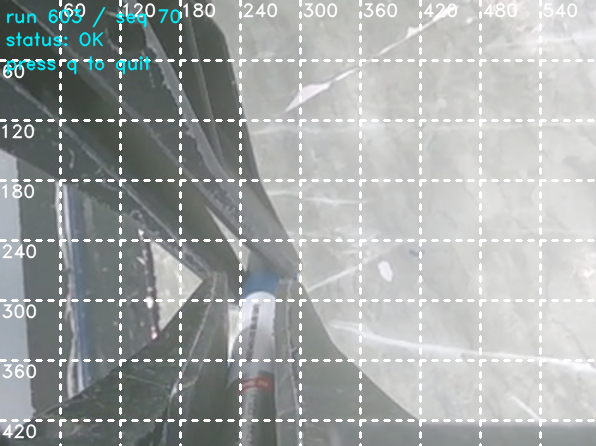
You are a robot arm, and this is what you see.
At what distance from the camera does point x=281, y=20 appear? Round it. Approximately 13 inches.
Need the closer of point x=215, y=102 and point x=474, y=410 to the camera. Pretty sure it's point x=215, y=102.
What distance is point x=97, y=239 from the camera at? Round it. Depth: 15 inches.
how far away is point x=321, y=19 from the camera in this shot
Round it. It's 12 inches away.
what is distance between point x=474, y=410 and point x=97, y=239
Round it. It comes to 9 inches.
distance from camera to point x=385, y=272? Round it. It's roughly 11 inches from the lens.
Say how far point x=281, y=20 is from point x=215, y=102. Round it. It comes to 5 inches.
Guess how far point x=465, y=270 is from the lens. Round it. 10 inches.
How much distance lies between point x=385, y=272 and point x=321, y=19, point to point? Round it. They're about 5 inches apart.
